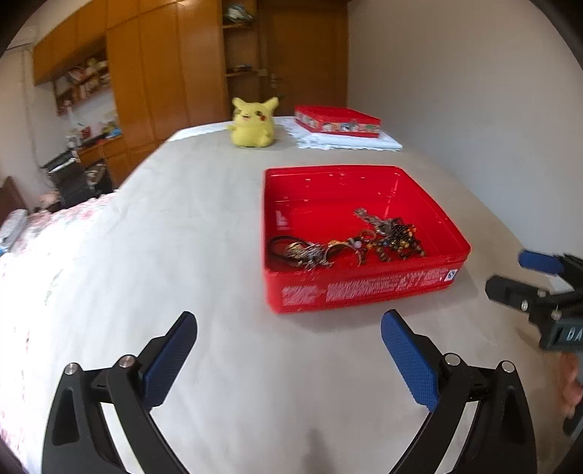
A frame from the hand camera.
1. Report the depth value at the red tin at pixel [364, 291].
Roughly 22.5 cm.
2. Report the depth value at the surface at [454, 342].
Roughly 19.1 cm.
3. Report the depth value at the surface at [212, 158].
Roughly 58.9 cm.
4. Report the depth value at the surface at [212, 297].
Roughly 25.3 cm.
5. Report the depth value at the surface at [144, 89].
Roughly 142.4 cm.
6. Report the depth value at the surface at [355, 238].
Roughly 30.9 cm.
